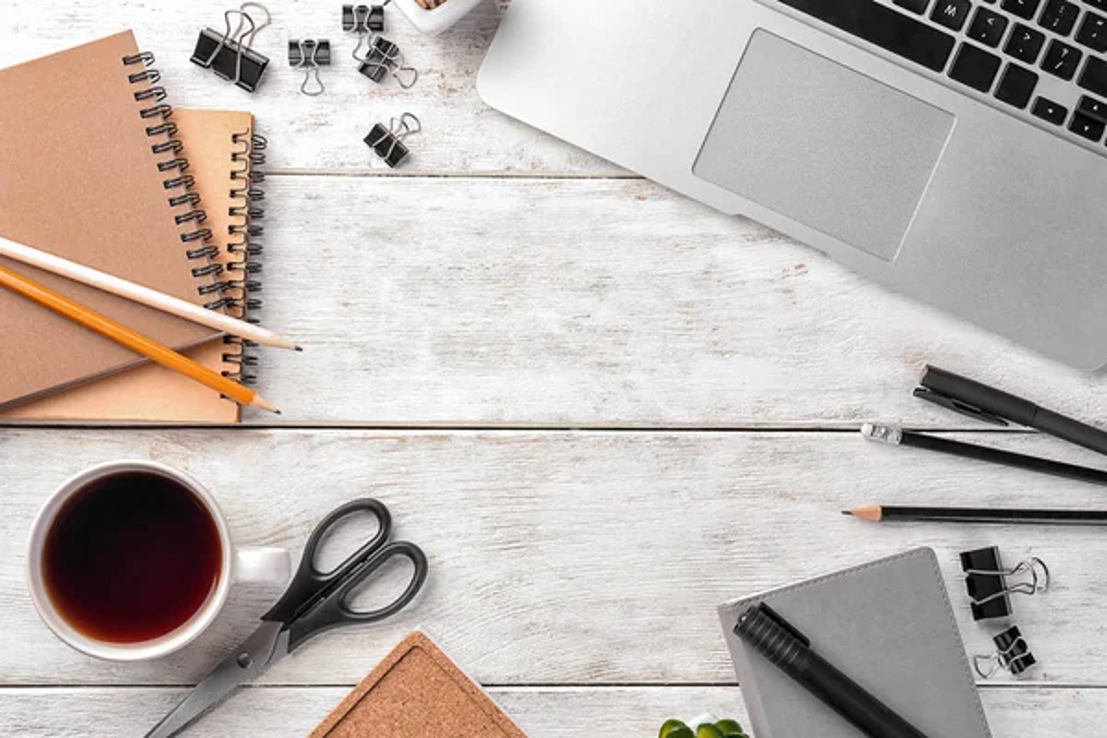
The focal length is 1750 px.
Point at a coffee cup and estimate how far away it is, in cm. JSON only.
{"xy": [137, 561], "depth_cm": 79.3}
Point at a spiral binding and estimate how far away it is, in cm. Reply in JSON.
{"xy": [244, 249], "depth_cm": 82.1}
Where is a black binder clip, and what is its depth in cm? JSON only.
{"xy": [997, 582], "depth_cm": 83.3}
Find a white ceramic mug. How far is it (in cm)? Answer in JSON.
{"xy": [200, 618], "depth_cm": 77.1}
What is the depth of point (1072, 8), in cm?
81.2
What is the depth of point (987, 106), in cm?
82.4
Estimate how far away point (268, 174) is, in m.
0.839
